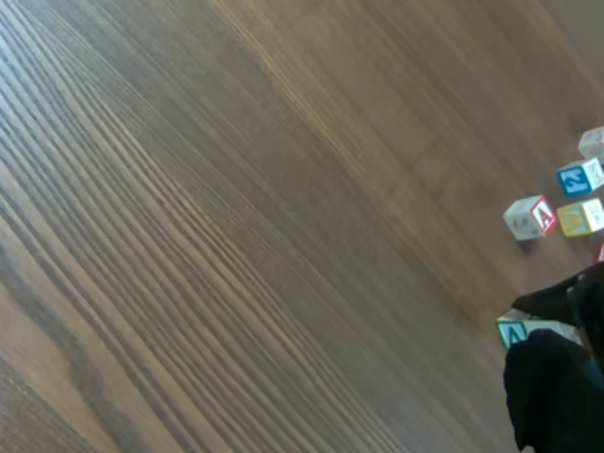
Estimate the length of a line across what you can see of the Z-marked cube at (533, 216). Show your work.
True size ≈ 4.1 cm
Edges: (510, 229), (550, 208)
Size in the image = √((550 - 510)² + (229 - 208)²) = 45 px
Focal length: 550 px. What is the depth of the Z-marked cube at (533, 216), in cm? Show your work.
Distance = focal length × true size / size in the image = 550 × 4.1 / 45 = 50.1 cm
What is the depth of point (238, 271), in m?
0.382
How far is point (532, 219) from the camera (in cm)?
50.3
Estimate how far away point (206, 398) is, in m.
0.350
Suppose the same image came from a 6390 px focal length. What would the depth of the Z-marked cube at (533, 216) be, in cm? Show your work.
Distance = focal length × true size / size in the image = 6390 × 4.1 / 45 = 582.2 cm
